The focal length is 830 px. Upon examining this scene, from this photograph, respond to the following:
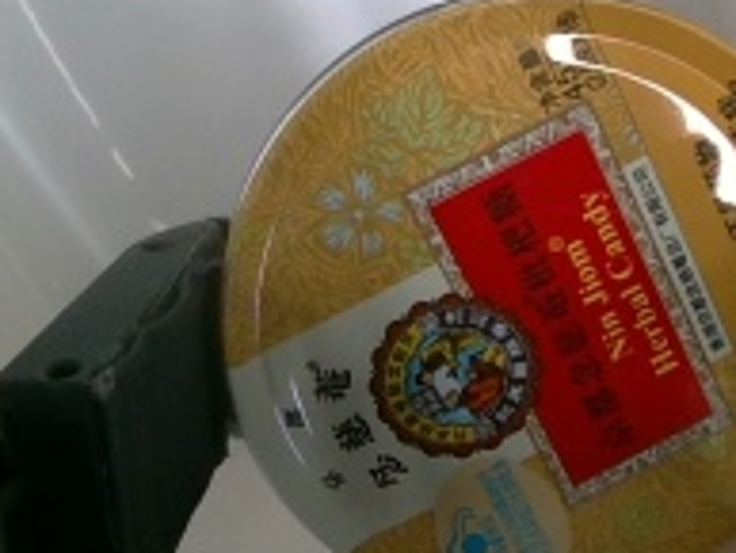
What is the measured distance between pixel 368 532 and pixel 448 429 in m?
0.015

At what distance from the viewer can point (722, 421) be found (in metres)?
0.087

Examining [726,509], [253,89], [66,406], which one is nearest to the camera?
[66,406]

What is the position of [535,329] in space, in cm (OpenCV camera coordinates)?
(1.8, 0.5, 8.5)

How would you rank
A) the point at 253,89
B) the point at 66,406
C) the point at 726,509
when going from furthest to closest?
the point at 253,89, the point at 726,509, the point at 66,406

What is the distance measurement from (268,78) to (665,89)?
9.6 centimetres

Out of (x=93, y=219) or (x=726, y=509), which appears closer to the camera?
(x=726, y=509)

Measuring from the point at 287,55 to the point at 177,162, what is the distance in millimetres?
29

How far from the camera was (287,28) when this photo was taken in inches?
6.20

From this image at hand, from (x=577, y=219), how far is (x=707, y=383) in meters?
0.023

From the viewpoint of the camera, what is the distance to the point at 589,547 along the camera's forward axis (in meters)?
0.091

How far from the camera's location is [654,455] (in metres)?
0.088

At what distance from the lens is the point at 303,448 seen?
91mm

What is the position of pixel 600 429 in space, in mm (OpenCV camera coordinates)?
(25, 16, 88)

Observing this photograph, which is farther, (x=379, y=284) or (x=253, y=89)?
(x=253, y=89)

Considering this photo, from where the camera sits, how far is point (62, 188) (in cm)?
16.2

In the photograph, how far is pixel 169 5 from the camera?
154 mm

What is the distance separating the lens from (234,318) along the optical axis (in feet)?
0.293

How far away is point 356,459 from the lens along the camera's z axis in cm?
9.1

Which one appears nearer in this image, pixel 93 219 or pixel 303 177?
pixel 303 177

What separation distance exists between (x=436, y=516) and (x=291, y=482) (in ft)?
0.053

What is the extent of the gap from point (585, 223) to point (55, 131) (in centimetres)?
11.2

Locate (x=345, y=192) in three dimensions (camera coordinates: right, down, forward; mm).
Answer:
(-2, -8, 83)
